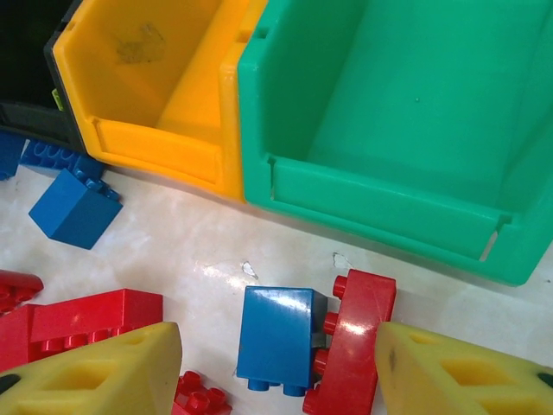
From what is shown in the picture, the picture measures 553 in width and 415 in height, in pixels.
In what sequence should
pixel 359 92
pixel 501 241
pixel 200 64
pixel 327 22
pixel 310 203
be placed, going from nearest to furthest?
pixel 501 241, pixel 310 203, pixel 327 22, pixel 359 92, pixel 200 64

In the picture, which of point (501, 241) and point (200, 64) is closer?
point (501, 241)

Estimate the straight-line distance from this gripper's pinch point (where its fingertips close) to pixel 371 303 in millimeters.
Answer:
56

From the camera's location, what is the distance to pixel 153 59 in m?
0.230

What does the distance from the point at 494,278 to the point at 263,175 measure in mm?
101

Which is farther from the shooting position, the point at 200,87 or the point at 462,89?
the point at 200,87

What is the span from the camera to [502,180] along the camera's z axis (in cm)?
16.0

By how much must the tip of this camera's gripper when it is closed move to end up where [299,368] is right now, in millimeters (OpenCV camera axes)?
(8, 27, 42)

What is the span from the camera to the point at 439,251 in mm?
131

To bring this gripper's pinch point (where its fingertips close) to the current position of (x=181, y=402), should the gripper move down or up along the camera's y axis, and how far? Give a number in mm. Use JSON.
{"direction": "down", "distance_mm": 51}

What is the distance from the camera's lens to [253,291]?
152 mm

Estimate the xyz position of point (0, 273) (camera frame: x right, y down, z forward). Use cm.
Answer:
(-17.8, 4.0, 21.6)

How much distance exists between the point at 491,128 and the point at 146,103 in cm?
21.2

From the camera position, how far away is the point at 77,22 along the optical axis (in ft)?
0.609

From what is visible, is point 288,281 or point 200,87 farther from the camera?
point 200,87

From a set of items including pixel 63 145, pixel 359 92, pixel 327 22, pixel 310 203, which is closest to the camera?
pixel 310 203

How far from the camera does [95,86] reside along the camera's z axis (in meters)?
0.200

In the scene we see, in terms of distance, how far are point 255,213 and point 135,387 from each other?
0.141m

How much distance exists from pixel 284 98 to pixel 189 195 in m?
0.100

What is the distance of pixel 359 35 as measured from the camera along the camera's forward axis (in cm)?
21.4

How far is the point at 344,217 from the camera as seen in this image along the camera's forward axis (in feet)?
0.480

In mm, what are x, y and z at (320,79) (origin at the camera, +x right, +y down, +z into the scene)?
(24, -71, 185)

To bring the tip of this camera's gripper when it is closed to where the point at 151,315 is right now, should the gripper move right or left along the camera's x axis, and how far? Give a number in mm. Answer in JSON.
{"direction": "left", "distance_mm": 71}

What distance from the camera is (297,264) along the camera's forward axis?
7.19 inches

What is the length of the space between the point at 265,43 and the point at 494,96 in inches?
4.95

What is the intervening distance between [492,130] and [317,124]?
0.090m

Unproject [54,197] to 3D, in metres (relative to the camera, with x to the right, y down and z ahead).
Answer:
(-0.143, -0.009, 0.217)
